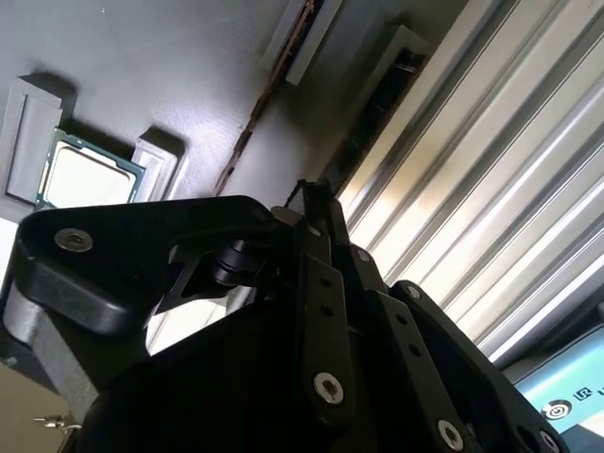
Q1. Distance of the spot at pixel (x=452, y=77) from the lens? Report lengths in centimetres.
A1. That's 16.0 centimetres.

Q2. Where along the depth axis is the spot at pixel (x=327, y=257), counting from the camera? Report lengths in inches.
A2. Looks like 4.3 inches.

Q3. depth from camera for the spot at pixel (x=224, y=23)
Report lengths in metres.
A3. Maybe 0.142 metres.

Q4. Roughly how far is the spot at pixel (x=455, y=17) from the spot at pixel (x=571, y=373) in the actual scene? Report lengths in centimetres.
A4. Just about 19.8 centimetres.

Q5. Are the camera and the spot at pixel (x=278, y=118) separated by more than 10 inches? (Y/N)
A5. N

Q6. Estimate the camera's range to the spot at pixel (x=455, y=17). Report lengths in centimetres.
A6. About 14.8 centimetres.

